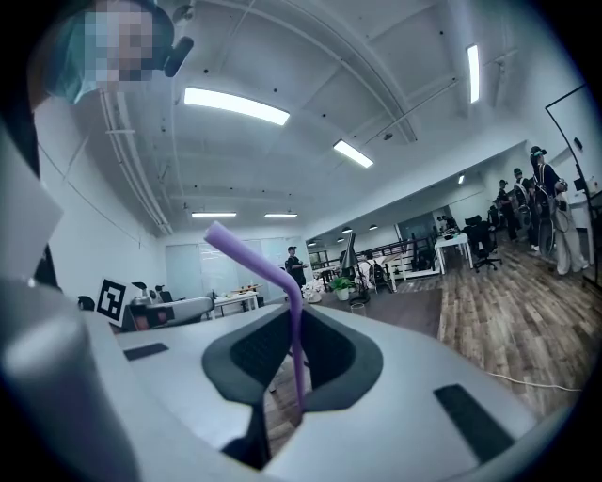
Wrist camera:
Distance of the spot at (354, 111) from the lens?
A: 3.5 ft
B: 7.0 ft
B

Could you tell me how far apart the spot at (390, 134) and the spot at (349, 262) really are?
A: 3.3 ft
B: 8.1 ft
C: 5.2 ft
B

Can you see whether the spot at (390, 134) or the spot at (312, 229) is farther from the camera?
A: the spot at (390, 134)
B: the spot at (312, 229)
B

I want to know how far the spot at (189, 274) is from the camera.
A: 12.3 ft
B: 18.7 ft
A

